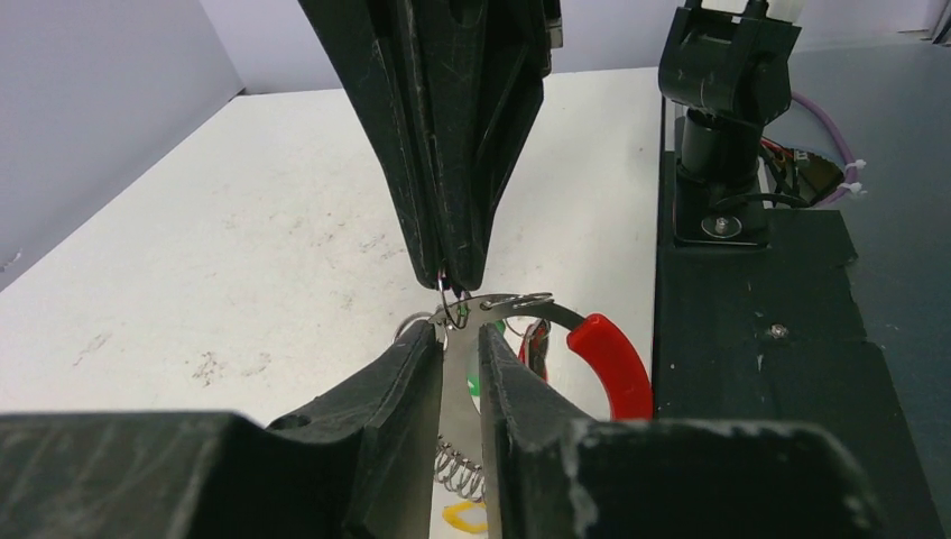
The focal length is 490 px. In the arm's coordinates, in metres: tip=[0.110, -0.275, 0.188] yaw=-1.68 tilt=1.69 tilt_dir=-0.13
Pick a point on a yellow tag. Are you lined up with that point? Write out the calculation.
Yellow tag: pixel (450, 513)
Where the gripper would land, going straight down: (520, 531)
Offset right in the image ≈ -0.040 m
Offset up in the image ≈ 0.011 m
Image right, in the arm's axes = (cos(yaw), sin(yaw)) = (cos(-1.68), sin(-1.68)) = (-0.109, -0.994)
Image up, in the arm's axes = (-sin(yaw), cos(yaw)) = (0.994, -0.109)
Move = offset right × image right + offset up × image up = -0.040 × (-0.109, -0.994) + 0.011 × (0.994, -0.109) = (0.015, 0.039) m
Goal = tip + move = (0.110, -0.275) + (0.015, 0.039) = (0.125, -0.236) m
Length of the move = √(0.015² + 0.039²) = 0.042 m
Lined up (within 0.02 m)? 0.042 ≥ 0.02, so no
